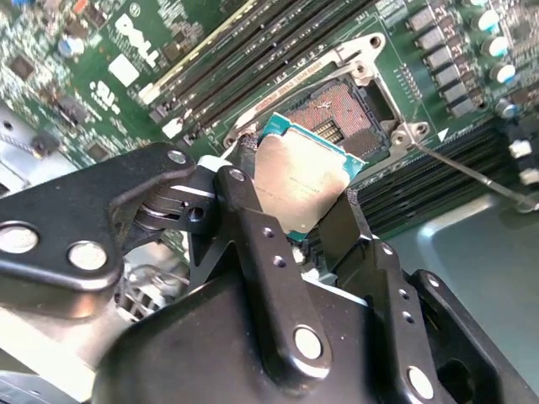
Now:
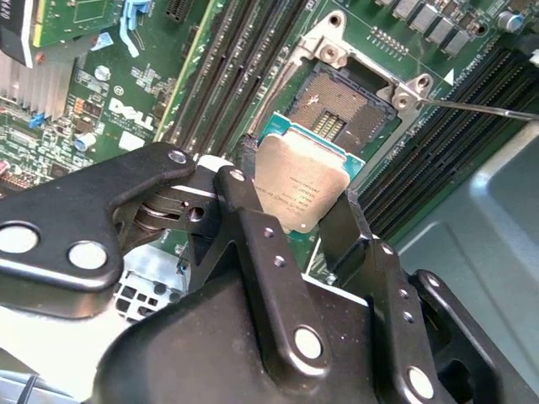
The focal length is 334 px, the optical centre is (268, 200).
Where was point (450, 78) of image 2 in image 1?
[442, 135]
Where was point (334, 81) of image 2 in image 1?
[351, 96]
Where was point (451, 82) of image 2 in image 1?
[442, 139]
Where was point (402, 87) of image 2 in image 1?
[404, 126]
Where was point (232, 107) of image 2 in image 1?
[246, 79]
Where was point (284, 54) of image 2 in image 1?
[317, 51]
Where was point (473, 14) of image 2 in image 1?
[482, 90]
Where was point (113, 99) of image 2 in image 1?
[124, 16]
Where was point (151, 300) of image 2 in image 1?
hidden
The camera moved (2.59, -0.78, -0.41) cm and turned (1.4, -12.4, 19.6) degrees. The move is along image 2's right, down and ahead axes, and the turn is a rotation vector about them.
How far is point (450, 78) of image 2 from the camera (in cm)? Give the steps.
Same point in image 1: (442, 135)
Lens distortion: small
With the camera's turn undone = (442, 135) rotated by (-1.4, 12.4, -19.6) degrees = (507, 59)
Disparity in x = 507 - 450 = 57 px
Pixels from centre = 507 - 268 = 239 px
Depth = (focal length * move right - pixels from centre * move ahead) / disparity = (334 * 2.59 - 239 * (-0.41)) / 57 = (865.06 - (-97.99)) / 57 = 963.05 / 57 = 16.9 cm
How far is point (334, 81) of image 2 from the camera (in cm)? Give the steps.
Same point in image 1: (351, 96)
Lens distortion: small
With the camera's turn undone = (351, 96) rotated by (-1.4, 12.4, -19.6) degrees = (388, 62)
Disparity in x = 388 - 334 = 54 px
Pixels from centre = 388 - 268 = 120 px
Depth = (focal length * move right - pixels from centre * move ahead) / disparity = (334 * 2.59 - 120 * (-0.41)) / 54 = (865.06 - (-49.2)) / 54 = 914.26 / 54 = 16.9 cm
